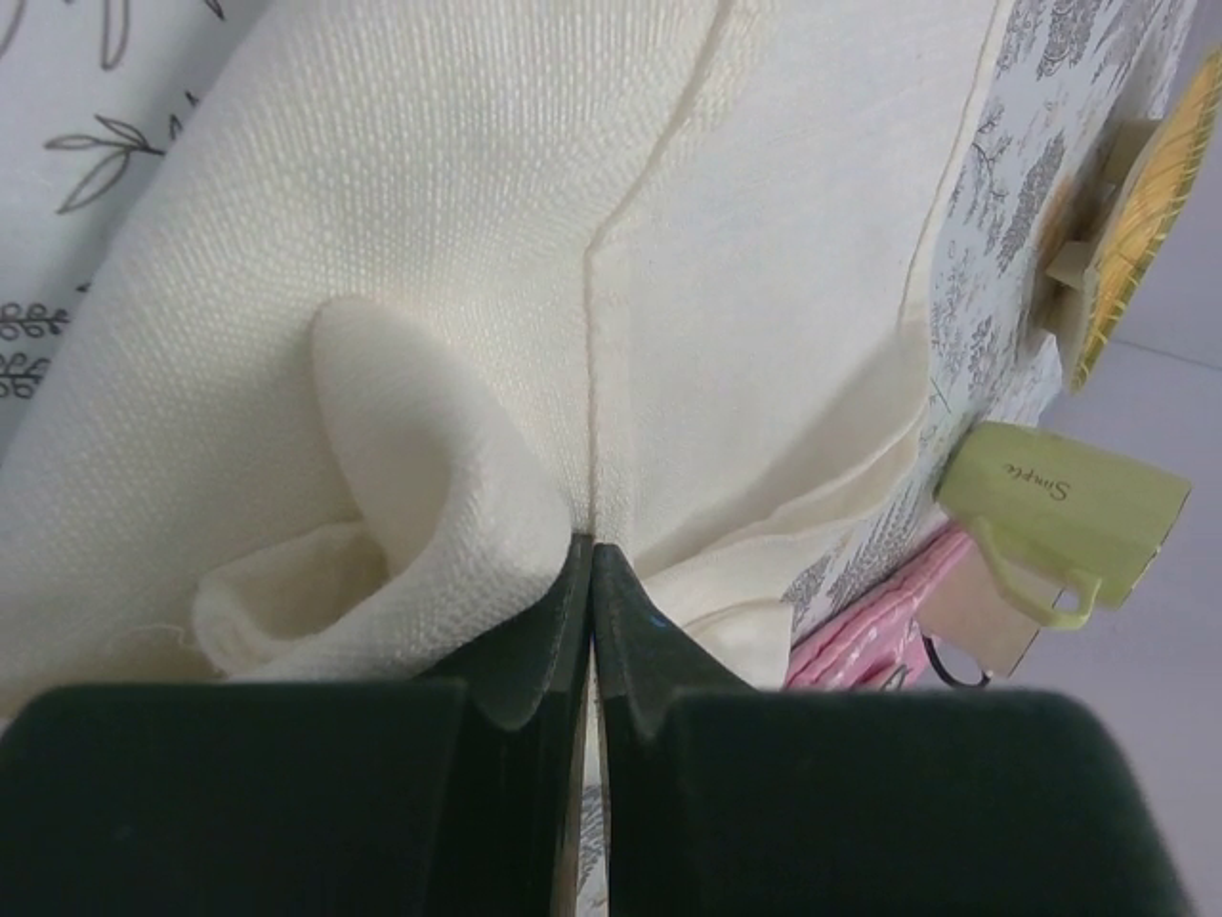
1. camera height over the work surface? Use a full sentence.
The camera is 0.076 metres above the work surface.
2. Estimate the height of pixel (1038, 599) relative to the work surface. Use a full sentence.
Pixel (1038, 599) is 0.077 metres above the work surface.
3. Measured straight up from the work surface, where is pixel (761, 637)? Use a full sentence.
Pixel (761, 637) is 0.015 metres above the work surface.
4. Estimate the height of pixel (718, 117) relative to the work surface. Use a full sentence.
Relative to the work surface, the height of pixel (718, 117) is 0.000 metres.
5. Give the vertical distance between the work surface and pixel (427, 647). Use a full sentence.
Relative to the work surface, the height of pixel (427, 647) is 0.024 metres.
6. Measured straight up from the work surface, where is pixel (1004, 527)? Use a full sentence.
Measured up from the work surface, pixel (1004, 527) is at 0.045 metres.
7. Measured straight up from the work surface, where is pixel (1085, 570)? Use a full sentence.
Pixel (1085, 570) is 0.090 metres above the work surface.
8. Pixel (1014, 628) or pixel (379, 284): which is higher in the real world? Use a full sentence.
The one that's higher is pixel (1014, 628).
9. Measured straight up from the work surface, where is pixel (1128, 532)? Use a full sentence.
Measured up from the work surface, pixel (1128, 532) is at 0.098 metres.
